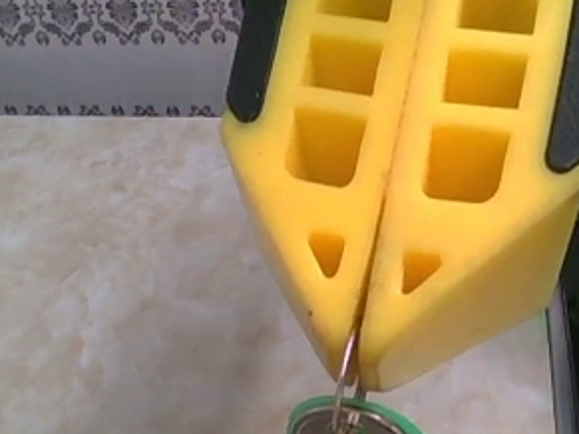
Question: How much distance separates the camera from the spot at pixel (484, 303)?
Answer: It's 105 millimetres away.

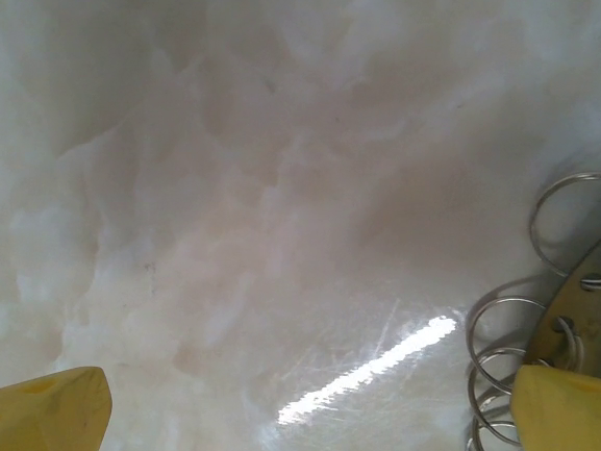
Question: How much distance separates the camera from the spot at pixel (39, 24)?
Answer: It's 101 millimetres away.

